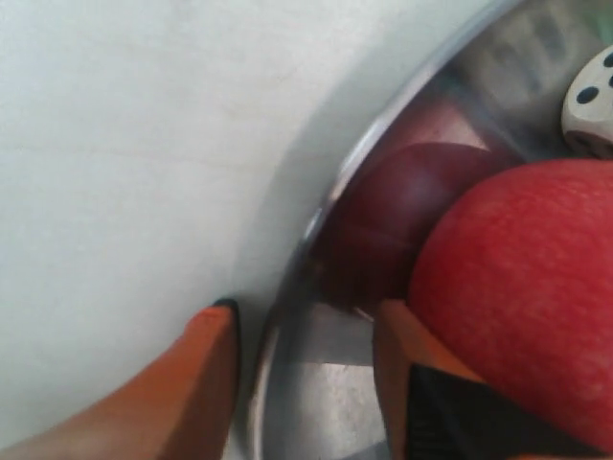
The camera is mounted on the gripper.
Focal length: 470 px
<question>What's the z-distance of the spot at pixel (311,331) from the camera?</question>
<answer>12.3 cm.</answer>
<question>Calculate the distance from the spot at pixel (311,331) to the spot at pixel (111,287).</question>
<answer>5.0 cm.</answer>
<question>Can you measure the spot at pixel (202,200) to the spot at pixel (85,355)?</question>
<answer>4.6 cm.</answer>
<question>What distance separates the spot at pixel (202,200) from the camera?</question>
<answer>11.3 cm.</answer>
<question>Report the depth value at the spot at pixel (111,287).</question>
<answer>11.2 cm.</answer>
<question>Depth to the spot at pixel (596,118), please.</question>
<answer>11.3 cm.</answer>
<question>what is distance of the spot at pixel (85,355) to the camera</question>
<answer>11.4 cm.</answer>
